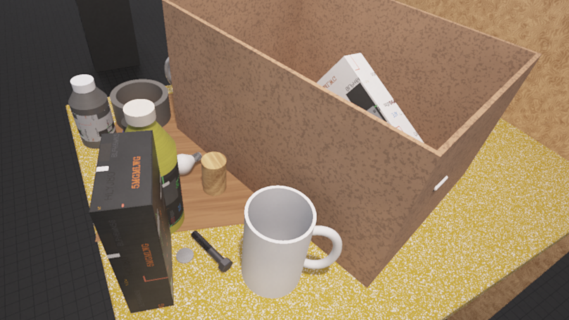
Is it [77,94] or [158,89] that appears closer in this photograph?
[77,94]

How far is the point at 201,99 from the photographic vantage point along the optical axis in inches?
20.28

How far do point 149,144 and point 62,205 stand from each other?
1088mm

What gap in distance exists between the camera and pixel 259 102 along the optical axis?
0.422 meters

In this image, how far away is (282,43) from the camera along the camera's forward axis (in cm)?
69.9

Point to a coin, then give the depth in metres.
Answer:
(184, 255), 0.441 metres

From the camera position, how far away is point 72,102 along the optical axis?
0.508 metres

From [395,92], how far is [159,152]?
1.406 feet

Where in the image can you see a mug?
[278, 258]

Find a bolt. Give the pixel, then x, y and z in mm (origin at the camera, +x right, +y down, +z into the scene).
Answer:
(213,252), at (-88, 114, 437)

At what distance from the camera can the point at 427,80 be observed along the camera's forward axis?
579mm

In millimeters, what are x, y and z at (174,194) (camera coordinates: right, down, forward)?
(-132, 42, 426)

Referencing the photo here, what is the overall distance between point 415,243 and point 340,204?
0.540ft

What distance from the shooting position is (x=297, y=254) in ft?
1.195

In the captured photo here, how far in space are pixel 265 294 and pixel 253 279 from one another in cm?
2.7

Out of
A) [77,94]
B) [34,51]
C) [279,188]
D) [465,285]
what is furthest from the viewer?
[34,51]

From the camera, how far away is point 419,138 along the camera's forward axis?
16.42 inches

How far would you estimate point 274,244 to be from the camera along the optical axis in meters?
0.342

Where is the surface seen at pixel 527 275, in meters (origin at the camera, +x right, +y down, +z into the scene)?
(0.535, 0.254, 0.810)

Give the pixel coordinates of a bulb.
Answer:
[187, 162]
